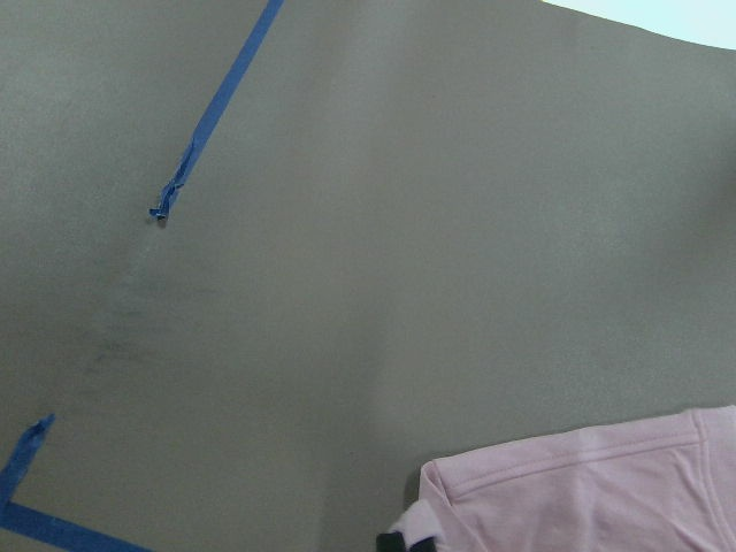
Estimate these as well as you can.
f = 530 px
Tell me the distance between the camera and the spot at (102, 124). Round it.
~0.31 m
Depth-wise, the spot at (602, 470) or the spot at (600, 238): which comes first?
The spot at (602, 470)
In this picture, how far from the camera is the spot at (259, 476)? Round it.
~0.23 m
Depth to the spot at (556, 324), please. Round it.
~0.28 m
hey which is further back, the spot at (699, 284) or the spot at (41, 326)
The spot at (699, 284)
